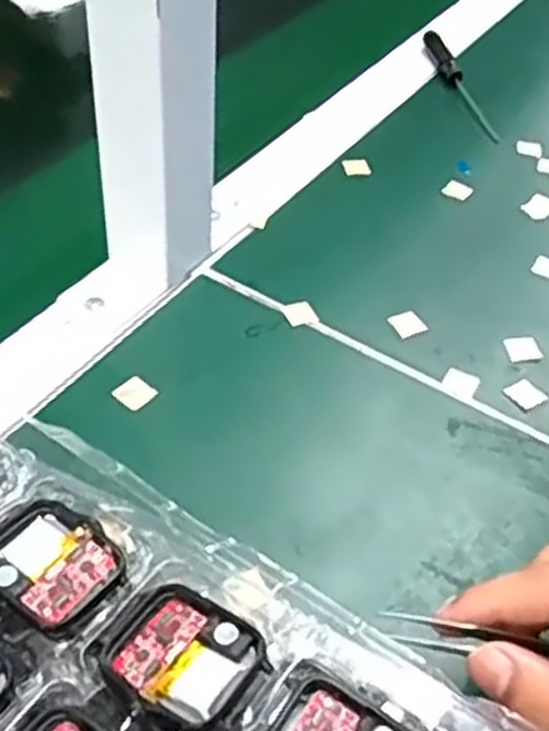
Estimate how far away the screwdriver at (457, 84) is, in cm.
61.0
